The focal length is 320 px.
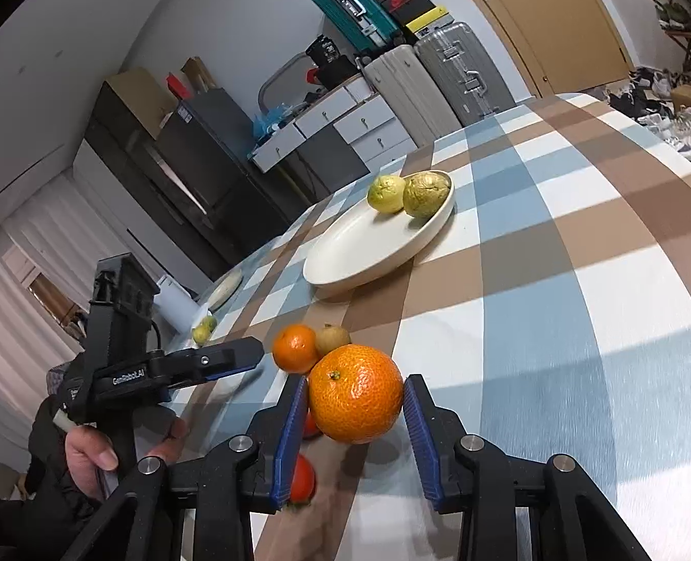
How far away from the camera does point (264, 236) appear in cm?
252.9

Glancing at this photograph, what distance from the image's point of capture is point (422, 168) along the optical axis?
0.48 meters

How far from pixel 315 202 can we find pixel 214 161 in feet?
2.94

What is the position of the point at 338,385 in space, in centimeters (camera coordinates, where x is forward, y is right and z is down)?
(10.8, -0.3, 3.7)

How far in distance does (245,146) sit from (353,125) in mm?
929

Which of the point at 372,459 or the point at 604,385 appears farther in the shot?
the point at 372,459

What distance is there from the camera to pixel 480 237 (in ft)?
0.82

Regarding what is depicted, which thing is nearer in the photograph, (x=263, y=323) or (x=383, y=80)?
(x=263, y=323)

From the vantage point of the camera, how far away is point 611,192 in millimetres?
179

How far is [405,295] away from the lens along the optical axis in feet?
0.84

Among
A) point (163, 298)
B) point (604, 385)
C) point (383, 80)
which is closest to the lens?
point (604, 385)

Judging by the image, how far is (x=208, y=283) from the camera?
328.5 cm

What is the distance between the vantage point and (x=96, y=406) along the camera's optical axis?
157 mm

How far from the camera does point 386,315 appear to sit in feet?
0.83

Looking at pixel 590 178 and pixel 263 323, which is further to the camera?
pixel 263 323

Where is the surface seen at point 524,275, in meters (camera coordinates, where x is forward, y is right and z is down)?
(0.188, 0.120, -0.005)

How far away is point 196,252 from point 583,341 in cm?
334.7

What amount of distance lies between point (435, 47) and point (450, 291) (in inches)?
68.26

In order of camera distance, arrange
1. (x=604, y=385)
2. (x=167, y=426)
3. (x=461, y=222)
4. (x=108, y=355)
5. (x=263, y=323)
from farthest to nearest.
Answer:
(x=263, y=323) > (x=461, y=222) > (x=167, y=426) > (x=108, y=355) > (x=604, y=385)

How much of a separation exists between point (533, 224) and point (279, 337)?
0.758 ft

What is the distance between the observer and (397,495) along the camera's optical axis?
0.13 meters

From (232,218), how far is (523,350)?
2.63 meters

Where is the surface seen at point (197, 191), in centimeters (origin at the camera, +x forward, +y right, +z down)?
(240.8, -126.3, -77.7)
